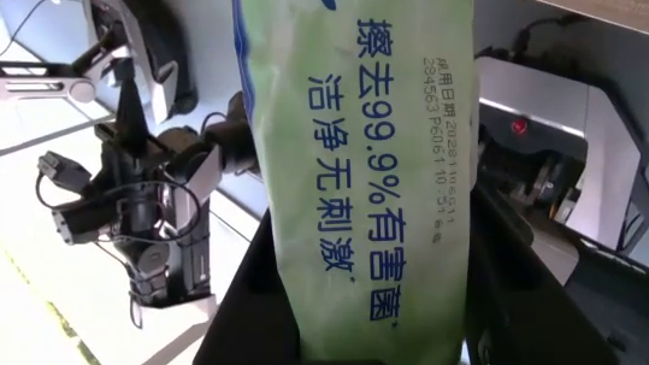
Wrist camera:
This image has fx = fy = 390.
real distance the point at (x=560, y=19) to the point at (x=119, y=28) - 1.71 m
the point at (x=230, y=333) range from camera - 0.07 m
which farther the point at (x=595, y=0) or the point at (x=255, y=196) - the point at (x=255, y=196)
the point at (x=119, y=28)/the point at (x=22, y=152) farther from lens - the point at (x=22, y=152)
the point at (x=16, y=83) distance from viewpoint - 1.58 m
range to the point at (x=560, y=19) - 0.80 m
Distance (the point at (x=22, y=152), the point at (x=255, y=196)) - 1.73 m
